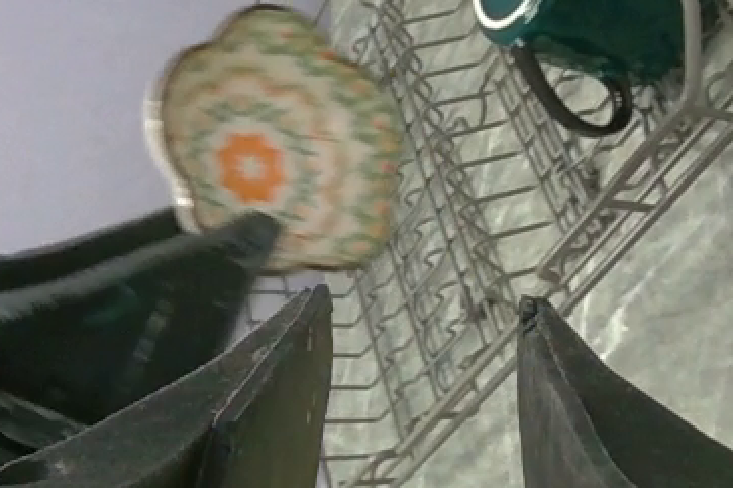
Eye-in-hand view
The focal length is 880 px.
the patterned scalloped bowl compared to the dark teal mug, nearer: patterned scalloped bowl
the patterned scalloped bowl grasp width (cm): 9.8
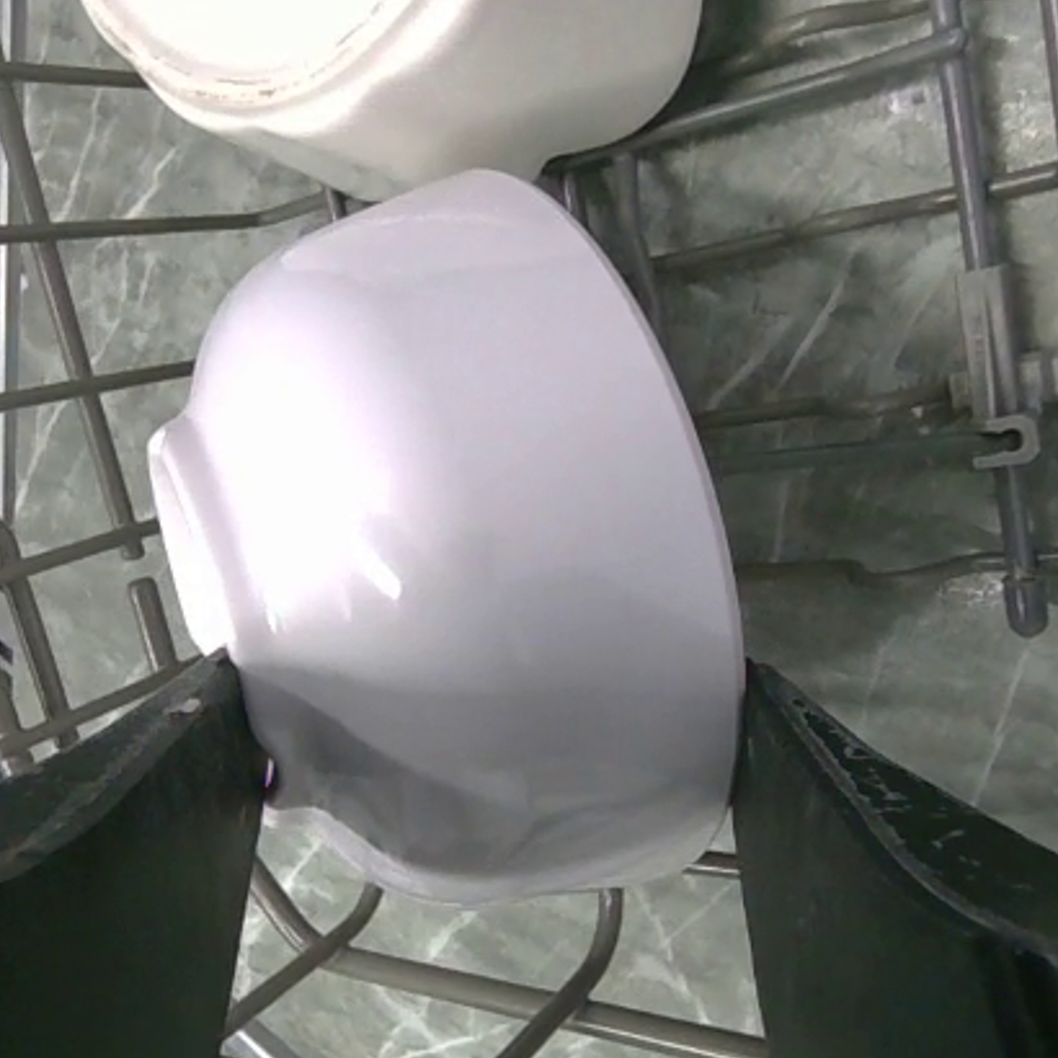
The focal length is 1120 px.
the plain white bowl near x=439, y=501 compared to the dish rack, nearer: plain white bowl
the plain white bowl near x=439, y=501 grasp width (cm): 6.6
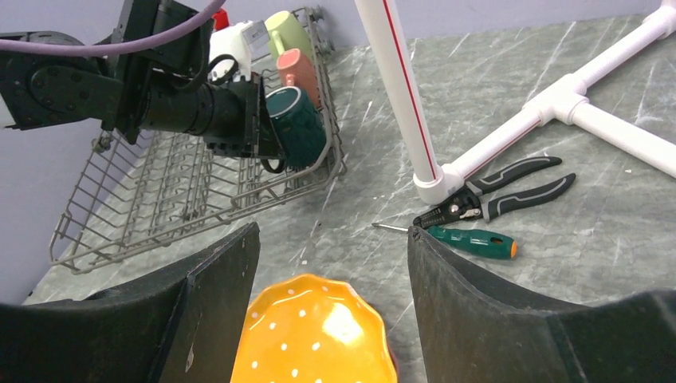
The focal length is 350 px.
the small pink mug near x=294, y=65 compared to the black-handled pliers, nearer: black-handled pliers
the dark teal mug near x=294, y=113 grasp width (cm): 6.9
